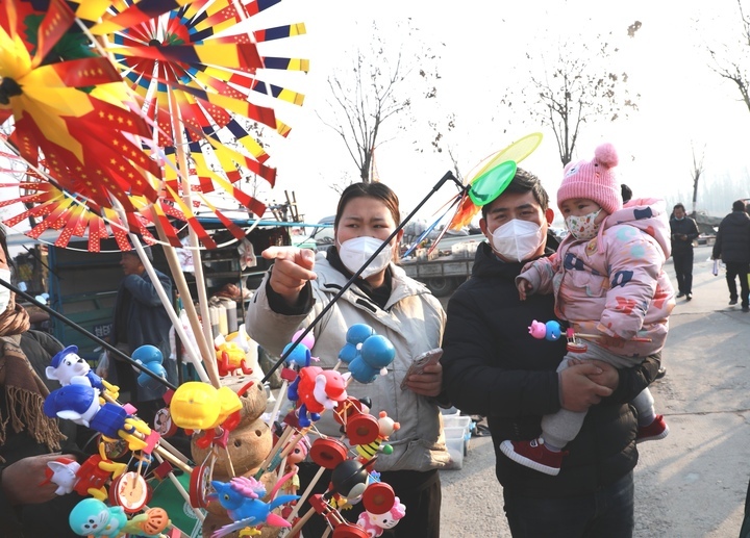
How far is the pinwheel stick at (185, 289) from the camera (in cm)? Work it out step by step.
Edge pixels: (156, 215), (218, 386)
True size ~ 32.1 cm
Size in pixels = sqrt((218 - 156)**2 + (386 - 215)**2) = 182 px
Focal length ~ 520 px
Depth = focal length * true size / size in pixels = 520 * 32.1 / 182 = 91.7 cm
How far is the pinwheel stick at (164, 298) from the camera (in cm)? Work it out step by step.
Edge pixels: (131, 233), (207, 382)
True size ~ 29.8 cm
Size in pixels = sqrt((207 - 131)**2 + (382 - 233)**2) = 167 px
Depth = focal length * true size / size in pixels = 520 * 29.8 / 167 = 92.8 cm
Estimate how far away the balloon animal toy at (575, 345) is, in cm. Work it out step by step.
Edge pixels: (532, 321), (650, 343)
True size ~ 34.6 cm
Size in pixels = sqrt((650 - 532)**2 + (343 - 321)**2) = 120 px
Depth = focal length * true size / size in pixels = 520 * 34.6 / 120 = 149.9 cm
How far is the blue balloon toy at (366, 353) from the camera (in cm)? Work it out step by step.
Edge pixels: (348, 328), (390, 363)
True size ~ 11.9 cm
Size in pixels = sqrt((390 - 348)**2 + (363 - 328)**2) = 55 px
Depth = focal length * true size / size in pixels = 520 * 11.9 / 55 = 112.5 cm
